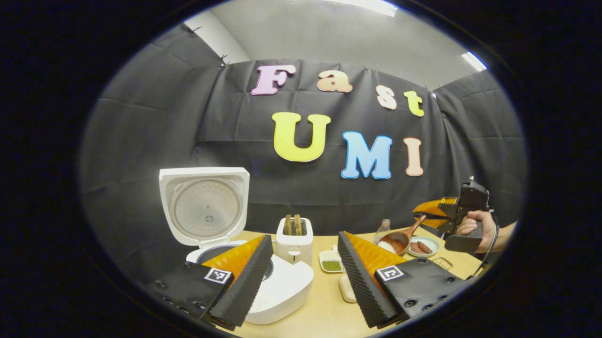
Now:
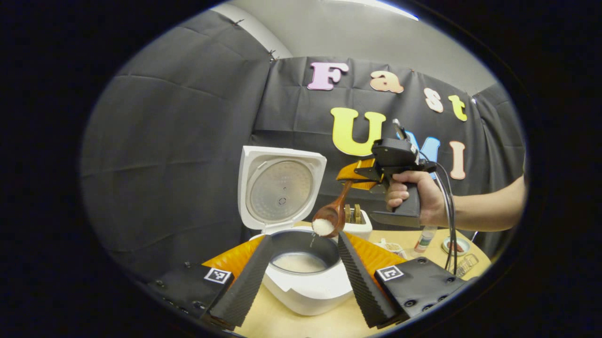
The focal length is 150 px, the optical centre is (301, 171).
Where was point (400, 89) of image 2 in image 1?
[349, 88]
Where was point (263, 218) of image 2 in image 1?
[195, 235]
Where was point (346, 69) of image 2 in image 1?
[293, 71]
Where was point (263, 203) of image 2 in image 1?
[190, 221]
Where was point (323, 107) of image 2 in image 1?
[265, 113]
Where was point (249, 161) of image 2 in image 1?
[164, 185]
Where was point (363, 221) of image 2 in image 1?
[304, 232]
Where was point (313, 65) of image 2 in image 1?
[260, 68]
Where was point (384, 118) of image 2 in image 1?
[328, 120]
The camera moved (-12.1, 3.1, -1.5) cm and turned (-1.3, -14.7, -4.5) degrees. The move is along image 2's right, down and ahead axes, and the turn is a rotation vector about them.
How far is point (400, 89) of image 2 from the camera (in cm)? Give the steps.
Same point in image 1: (349, 88)
Lens distortion: too large to triangulate
Estimated depth ~ 78.5 cm
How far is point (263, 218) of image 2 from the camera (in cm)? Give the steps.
Same point in image 1: (195, 235)
Lens distortion: too large to triangulate
Estimated depth ~ 40.4 cm
